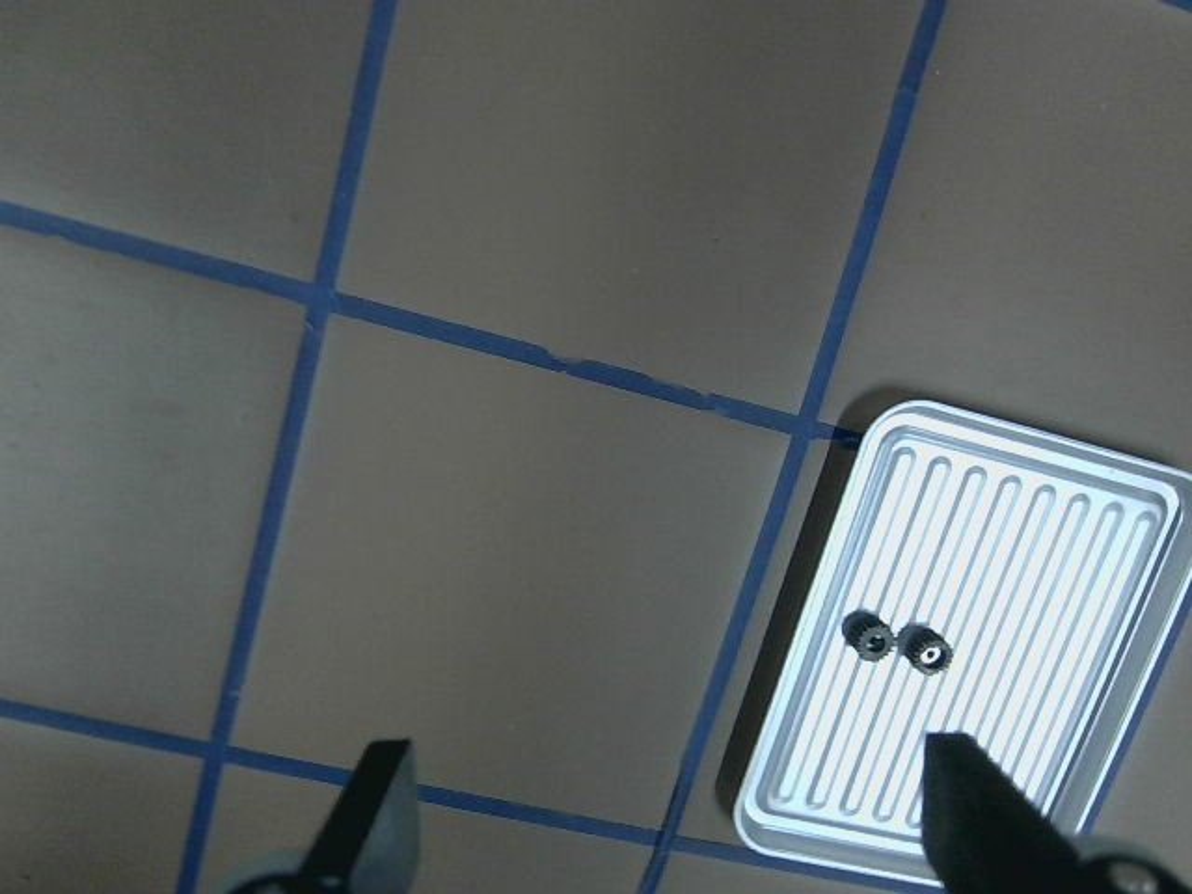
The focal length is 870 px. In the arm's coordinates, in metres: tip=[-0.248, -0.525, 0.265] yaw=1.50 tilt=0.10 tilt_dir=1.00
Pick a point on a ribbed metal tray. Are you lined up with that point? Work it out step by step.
Ribbed metal tray: at (1032, 544)
Going straight down, the gripper lands at: (577, 478)
Offset right in the picture: about 0.237 m
Offset up in the picture: about -0.045 m
Picture right, in the arm's axes = (cos(yaw), sin(yaw)) = (cos(1.50), sin(1.50)) = (0.071, 0.997)
Picture up, in the arm's axes = (-sin(yaw), cos(yaw)) = (-0.997, 0.071)
Move = offset right * picture right + offset up * picture up = 0.237 * (0.071, 0.997) + (-0.045) * (-0.997, 0.071) = (0.062, 0.233) m
Target = tip + move = (-0.248, -0.525) + (0.062, 0.233) = (-0.186, -0.292) m
Length of the move = sqrt(0.062^2 + 0.233^2) = 0.241 m
Lined up (within 0.02 m)? 0.241 >= 0.02, so no
